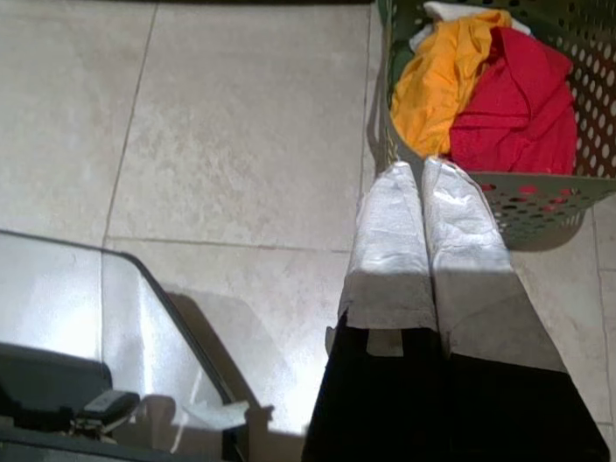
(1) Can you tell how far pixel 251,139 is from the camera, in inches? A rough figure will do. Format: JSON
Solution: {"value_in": 32}
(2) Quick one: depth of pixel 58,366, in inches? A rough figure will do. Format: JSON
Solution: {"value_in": 19}
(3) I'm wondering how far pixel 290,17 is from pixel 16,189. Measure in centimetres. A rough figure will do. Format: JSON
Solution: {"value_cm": 46}
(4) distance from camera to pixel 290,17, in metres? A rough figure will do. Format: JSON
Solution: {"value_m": 0.89}
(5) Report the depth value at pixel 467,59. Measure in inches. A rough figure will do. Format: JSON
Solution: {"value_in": 27}
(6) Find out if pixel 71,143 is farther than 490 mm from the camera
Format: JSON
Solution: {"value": true}
